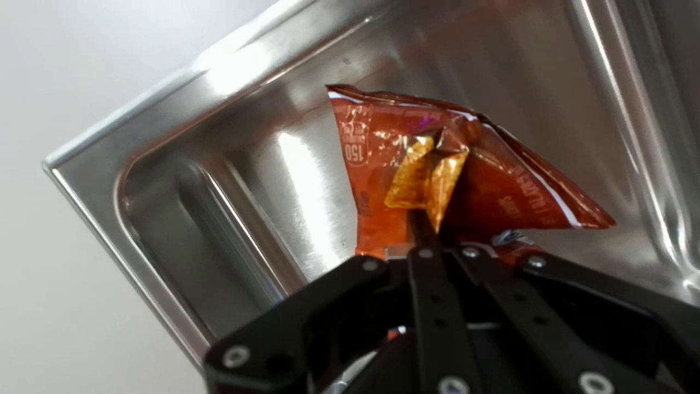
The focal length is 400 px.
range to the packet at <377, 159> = 6.2 in
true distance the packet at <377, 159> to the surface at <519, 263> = 2.6 in
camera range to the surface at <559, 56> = 12.1 in
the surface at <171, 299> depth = 11.7 in
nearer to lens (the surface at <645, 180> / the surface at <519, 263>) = the surface at <519, 263>
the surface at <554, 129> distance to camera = 12.6 in
